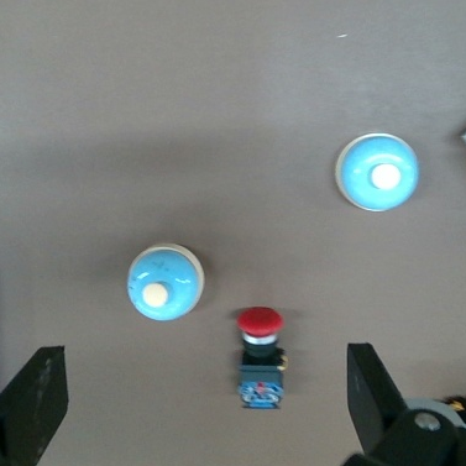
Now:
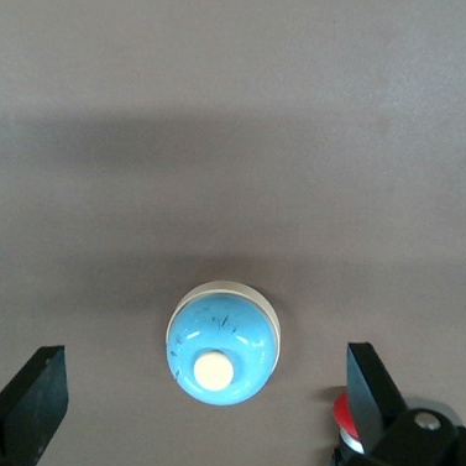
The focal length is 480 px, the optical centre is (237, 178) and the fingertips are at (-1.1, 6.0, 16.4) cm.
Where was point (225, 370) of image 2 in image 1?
[162, 294]
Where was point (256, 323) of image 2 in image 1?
[182, 266]
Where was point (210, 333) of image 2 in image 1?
[153, 272]
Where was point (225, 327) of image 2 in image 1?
[162, 268]
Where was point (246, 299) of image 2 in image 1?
[177, 252]
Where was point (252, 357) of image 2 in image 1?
[181, 287]
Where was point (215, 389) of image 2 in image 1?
[156, 306]
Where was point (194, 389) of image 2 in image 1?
[144, 308]
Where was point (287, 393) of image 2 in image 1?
[209, 314]
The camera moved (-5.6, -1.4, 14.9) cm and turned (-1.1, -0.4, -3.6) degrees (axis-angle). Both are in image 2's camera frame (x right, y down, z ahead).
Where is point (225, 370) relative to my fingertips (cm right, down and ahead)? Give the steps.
In image 1: (162, 294)
Lens distortion: small
Corrected for the turn = (162, 294) rotated by (1.1, 0.4, 3.6) degrees = (159, 279)
Disparity in y = 279 - 370 = -91 px
Pixels from centre = 279 - 178 = 101 px
Depth = (focal length * move down - pixels from centre * move ahead) / disparity = (480 * (-1.4) - 101 * 14.9) / (-91) = (-672 - 1504.9) / (-91) = -2176.9 / (-91) = 23.9 cm
Right of the camera = (x - centre x) * depth / focal length = (225 - 237) * 23.9 / 480 = -0.6 cm
Down from the camera = (y - centre y) * depth / focal length = (370 - 178) * 23.9 / 480 = 9.6 cm
Offset = (right, down, depth) - fingertips = (-0.6, 9.6, 23.9) - (-1.1, 6.0, 16.4) = (0.5, 3.6, 7.5) cm
If I closed now, would that point be between the fingertips? no
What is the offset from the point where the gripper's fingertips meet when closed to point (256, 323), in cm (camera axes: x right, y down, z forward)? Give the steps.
In image 1: (182, 266)
Lens distortion: small
Corrected for the turn = (182, 266) rotated by (1.1, 0.4, 3.6) degrees = (180, 253)
Disparity in x = 180 - 256 = -76 px
Pixels from centre = 180 - 237 = -57 px
Depth = (focal length * move right - pixels from centre * move ahead) / disparity = (480 * (-5.6) - (-57) * 14.9) / (-76) = (-2688 - (-849.3)) / (-76) = -1838.7 / (-76) = 24.2 cm
Right of the camera = (x - centre x) * depth / focal length = (256 - 237) * 24.2 / 480 = 1.0 cm
Down from the camera = (y - centre y) * depth / focal length = (323 - 178) * 24.2 / 480 = 7.3 cm
Offset = (right, down, depth) - fingertips = (1.0, 7.3, 24.2) - (-1.1, 6.0, 16.4) = (2.1, 1.3, 7.8) cm
If I closed now, would that point be between the fingertips? no
